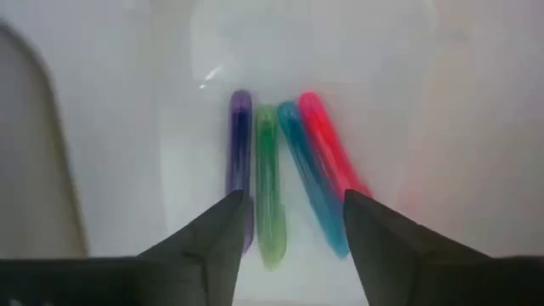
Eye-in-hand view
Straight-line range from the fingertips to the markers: 27 millimeters.
